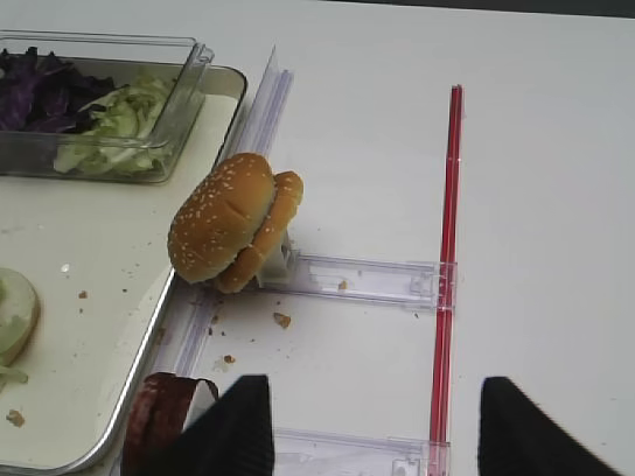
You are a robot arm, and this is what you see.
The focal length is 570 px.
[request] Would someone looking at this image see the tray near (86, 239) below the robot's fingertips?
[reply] No.
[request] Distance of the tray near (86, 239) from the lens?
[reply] 42.8 centimeters.
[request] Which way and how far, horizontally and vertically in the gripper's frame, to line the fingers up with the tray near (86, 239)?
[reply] Left: 21.4 centimeters / down: 6.8 centimeters.
